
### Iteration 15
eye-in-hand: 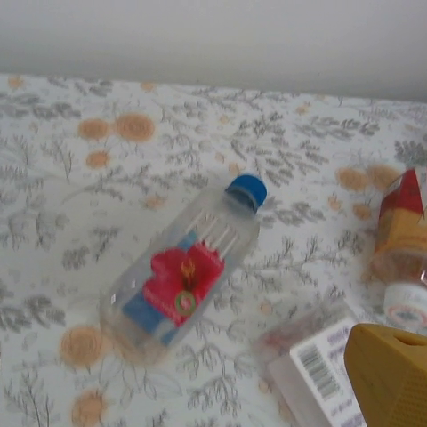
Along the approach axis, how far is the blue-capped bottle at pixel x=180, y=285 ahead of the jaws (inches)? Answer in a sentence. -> The blue-capped bottle at pixel x=180, y=285 is 3.8 inches ahead.

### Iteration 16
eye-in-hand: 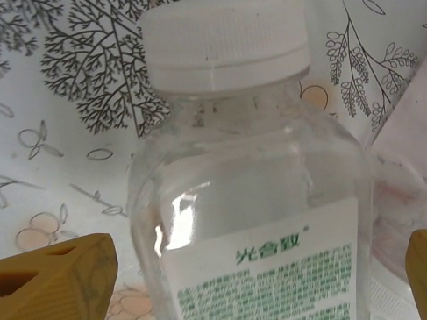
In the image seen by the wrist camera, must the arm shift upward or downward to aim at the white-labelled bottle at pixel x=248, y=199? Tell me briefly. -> Up, in its own frame.

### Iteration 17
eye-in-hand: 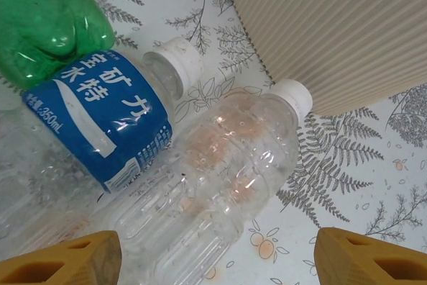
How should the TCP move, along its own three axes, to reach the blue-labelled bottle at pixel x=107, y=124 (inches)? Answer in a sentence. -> Go 1.9 inches to the left, 1.0 inches up and 1.6 inches forward.
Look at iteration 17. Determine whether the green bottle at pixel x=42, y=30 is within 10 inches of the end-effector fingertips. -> yes
